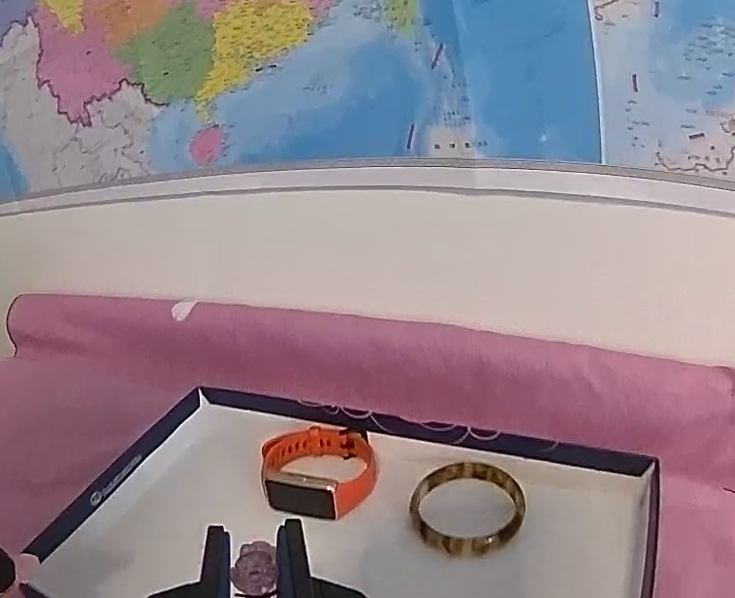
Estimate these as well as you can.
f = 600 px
the point at <182, 390> depth estimate	0.458m
the point at <329, 249> depth	0.429m
viewer distance to the point at <235, 453>	0.365m
the point at <59, 572>–the point at <518, 206> distance	0.344m
farther item, the point at <434, 398> vs the point at <561, 180>	The point at <434, 398>
depth of the point at <518, 206>	0.356m
camera-to-point at <59, 572> distance	0.272m
